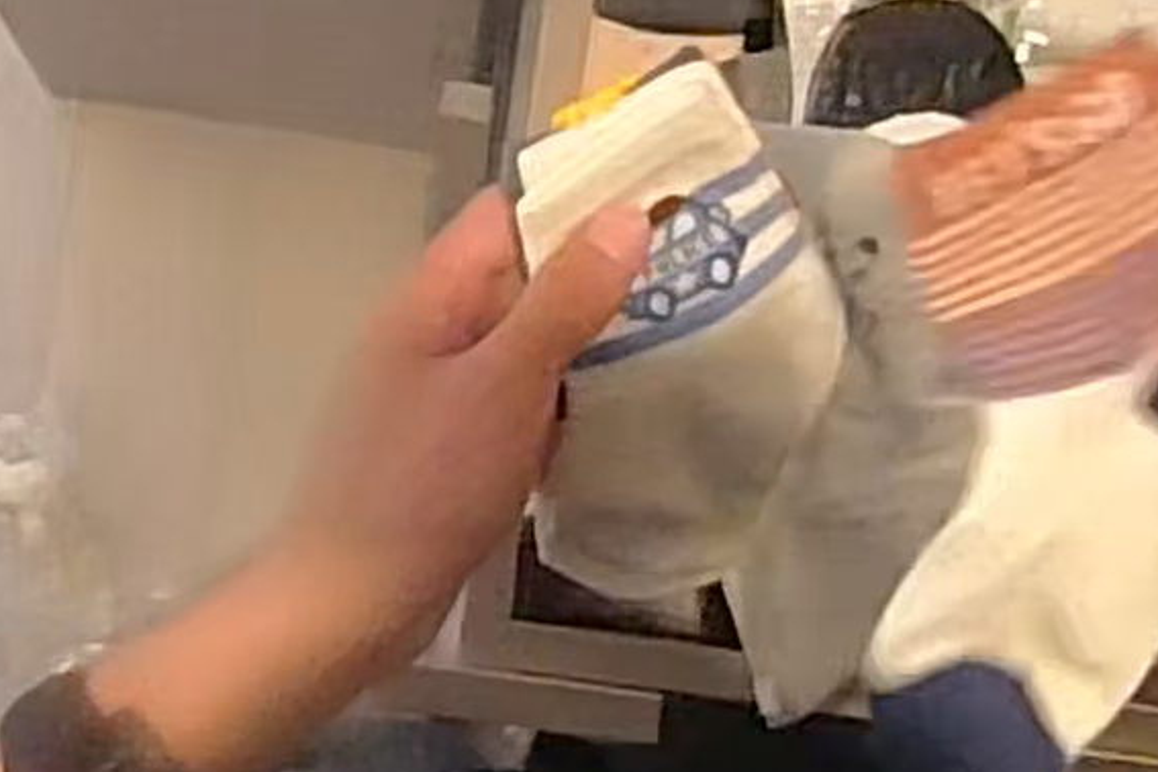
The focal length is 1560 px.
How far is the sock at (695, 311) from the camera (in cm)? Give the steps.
Edges: (672, 65), (702, 590)
Actual size ≈ 14.7 cm
Apparent size = sqrt((702 - 672)^2 + (590 - 65)^2) = 526 px
Distance = focal length * actual size / apparent size = 1560 * 14.7 / 526 = 43.6 cm
